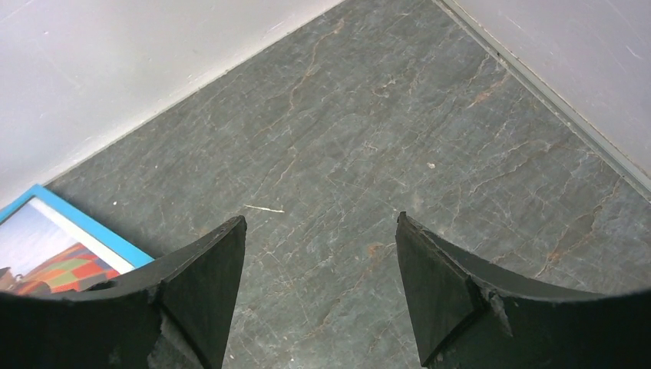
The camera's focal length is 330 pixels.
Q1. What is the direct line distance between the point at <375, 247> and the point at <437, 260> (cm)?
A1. 29.8

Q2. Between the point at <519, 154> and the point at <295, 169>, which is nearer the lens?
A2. point at <519, 154>

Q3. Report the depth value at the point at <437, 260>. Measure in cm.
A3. 9.5

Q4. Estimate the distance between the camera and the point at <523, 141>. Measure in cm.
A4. 38.0

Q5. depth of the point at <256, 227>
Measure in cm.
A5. 45.7

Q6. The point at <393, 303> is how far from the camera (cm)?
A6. 35.5

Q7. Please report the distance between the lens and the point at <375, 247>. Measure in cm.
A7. 38.7

